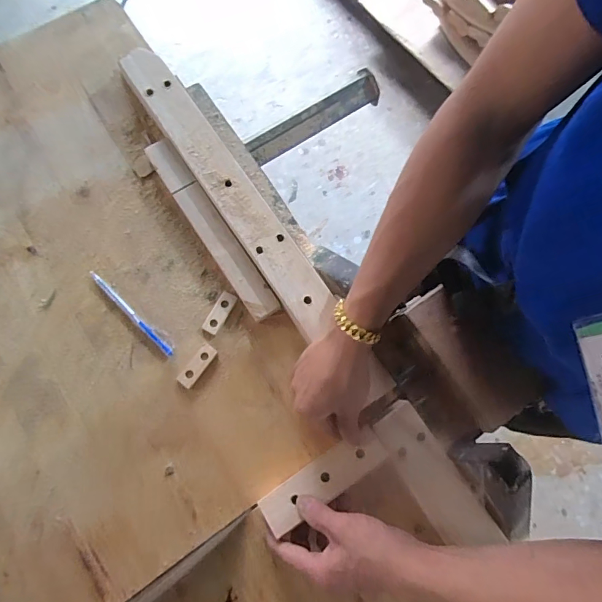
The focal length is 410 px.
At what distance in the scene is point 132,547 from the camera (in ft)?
1.381

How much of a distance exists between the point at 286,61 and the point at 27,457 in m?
1.456

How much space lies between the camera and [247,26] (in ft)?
4.599

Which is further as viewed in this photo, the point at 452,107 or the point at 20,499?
the point at 20,499

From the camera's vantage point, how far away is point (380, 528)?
359 millimetres

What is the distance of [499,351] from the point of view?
0.431 metres

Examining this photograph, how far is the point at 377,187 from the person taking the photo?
4.365 ft

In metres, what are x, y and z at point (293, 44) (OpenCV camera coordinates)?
(-0.026, -0.907, 1.434)

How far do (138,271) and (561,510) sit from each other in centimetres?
129.9

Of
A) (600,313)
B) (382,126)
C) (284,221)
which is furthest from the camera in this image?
(382,126)

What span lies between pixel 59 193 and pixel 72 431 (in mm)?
286

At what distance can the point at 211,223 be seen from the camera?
0.484 metres

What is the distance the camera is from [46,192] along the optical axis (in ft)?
1.641

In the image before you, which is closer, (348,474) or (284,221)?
(348,474)

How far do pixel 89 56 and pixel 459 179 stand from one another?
1.732 feet

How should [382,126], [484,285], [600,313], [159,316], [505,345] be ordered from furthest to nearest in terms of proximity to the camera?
1. [382,126]
2. [159,316]
3. [505,345]
4. [484,285]
5. [600,313]

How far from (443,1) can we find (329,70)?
398 mm

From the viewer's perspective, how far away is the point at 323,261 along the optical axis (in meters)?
0.493

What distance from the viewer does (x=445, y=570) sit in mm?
319

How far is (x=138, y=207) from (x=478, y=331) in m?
0.422

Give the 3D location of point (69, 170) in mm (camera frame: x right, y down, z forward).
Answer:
(-290, -164, 508)

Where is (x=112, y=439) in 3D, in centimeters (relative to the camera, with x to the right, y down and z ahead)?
(-20.4, 15.0, 44.2)

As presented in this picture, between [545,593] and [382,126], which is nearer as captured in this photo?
[545,593]
